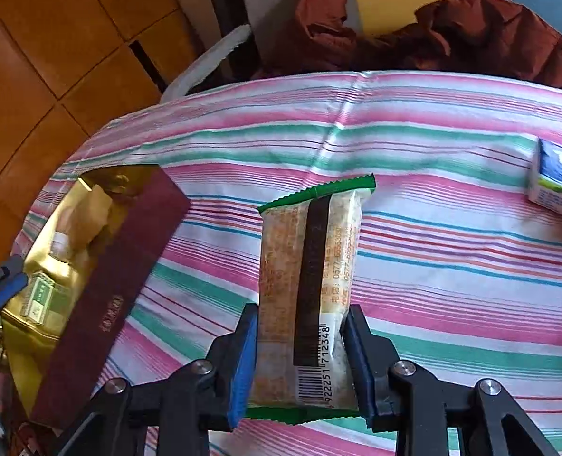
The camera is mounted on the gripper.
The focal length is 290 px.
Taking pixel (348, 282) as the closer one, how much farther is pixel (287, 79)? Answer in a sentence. Relative to the camera, pixel (287, 79) is deeper than pixel (348, 282) by 10.3 in.
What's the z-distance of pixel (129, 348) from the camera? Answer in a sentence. In this image, the depth of pixel (129, 348) is roughly 8.2 in.
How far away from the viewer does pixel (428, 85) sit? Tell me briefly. The distance from the camera to pixel (428, 85) is 10.3 in.
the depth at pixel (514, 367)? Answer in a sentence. The distance from the camera to pixel (514, 367) comes out to 4.1 in.
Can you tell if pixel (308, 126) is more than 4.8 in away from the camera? Yes
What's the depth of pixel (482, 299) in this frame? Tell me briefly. The depth of pixel (482, 299) is 5.3 in.
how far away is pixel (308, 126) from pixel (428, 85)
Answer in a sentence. The actual distance between pixel (428, 85) and pixel (308, 126) is close to 5.7 in.
